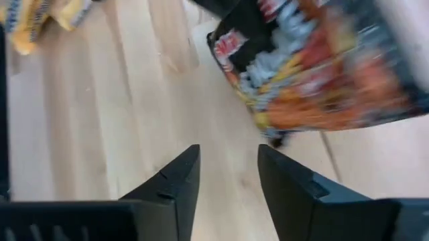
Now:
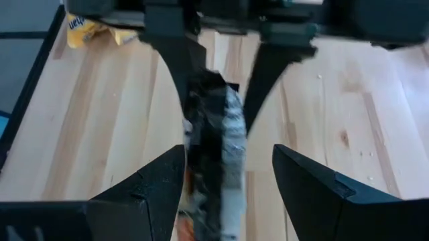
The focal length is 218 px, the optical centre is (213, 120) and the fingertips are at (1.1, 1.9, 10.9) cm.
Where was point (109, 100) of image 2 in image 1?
[84, 96]
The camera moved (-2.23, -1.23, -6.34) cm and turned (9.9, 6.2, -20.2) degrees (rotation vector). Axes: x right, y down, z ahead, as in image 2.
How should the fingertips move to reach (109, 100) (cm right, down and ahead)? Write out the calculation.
Same point in image 1: (84, 96)
Lens distortion: small
With the camera's turn undone = (84, 96) rotated by (-9.9, -6.2, 20.2) degrees = (65, 83)
Parallax in x = 65 − 109 = -44 px
Pixels from centre = 65 − 213 = -148 px
Depth = (focal length × move right − pixels from centre × move ahead) / parallax = (218 × (-2.23) − (-148) × (-6.34)) / (-44) = (-486.14 − 938.32) / (-44) = -1424.46 / (-44) = 32.4 cm
Right of the camera = (x − centre x) × depth / focal length = (109 − 213) × 32.4 / 218 = -15.5 cm
Down from the camera = (y − centre y) × depth / focal length = (100 − 120) × 32.4 / 218 = -3.0 cm
From the fingertips = (right, down, depth) − fingertips = (-15.5, -3.0, 32.4) − (1.1, 1.9, 10.9) = (-16.6, -4.9, 21.5) cm
Between the fingers? no
